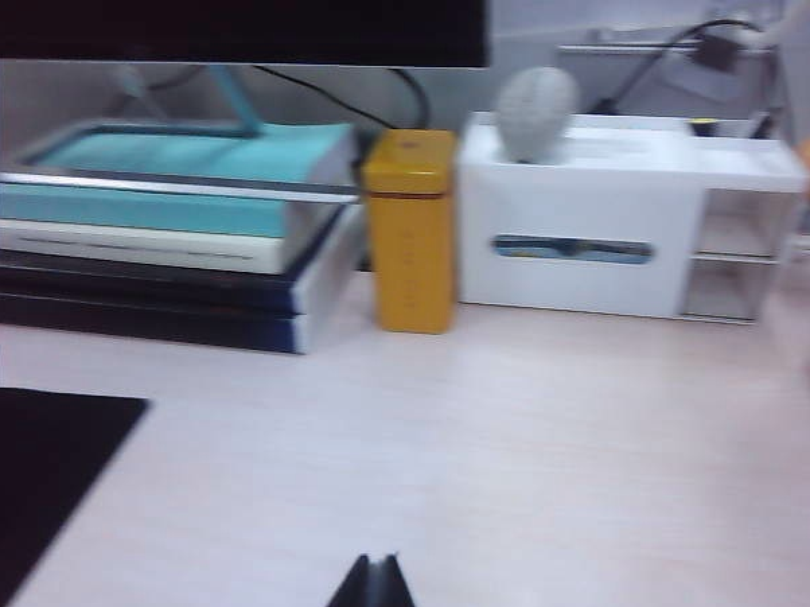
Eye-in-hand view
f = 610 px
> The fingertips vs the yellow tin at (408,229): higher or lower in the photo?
lower
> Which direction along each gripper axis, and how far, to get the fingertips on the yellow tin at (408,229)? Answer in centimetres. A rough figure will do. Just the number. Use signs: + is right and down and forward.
(-2, 9, 34)
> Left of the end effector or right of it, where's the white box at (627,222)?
right
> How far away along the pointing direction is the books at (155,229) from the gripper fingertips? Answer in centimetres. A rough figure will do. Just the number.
38
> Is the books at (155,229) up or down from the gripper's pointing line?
down
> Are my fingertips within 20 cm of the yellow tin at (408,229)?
no
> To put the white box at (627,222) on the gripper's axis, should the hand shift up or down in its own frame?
down
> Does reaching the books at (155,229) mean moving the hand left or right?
left
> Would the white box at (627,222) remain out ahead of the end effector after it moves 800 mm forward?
no
